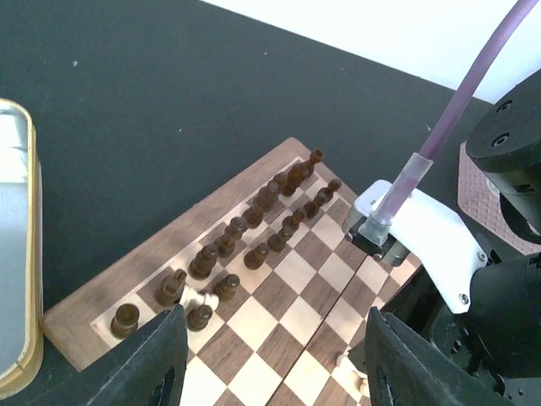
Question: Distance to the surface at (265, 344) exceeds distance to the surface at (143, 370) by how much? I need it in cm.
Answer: Around 19.4 cm deeper.

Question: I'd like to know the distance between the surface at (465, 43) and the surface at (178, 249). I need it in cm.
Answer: I get 68.9 cm.

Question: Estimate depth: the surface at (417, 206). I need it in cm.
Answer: Its depth is about 19.5 cm.

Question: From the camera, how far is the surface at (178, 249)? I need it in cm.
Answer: About 27.3 cm from the camera.

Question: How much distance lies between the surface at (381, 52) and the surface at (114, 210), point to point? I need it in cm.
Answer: Around 58.3 cm, point to point.

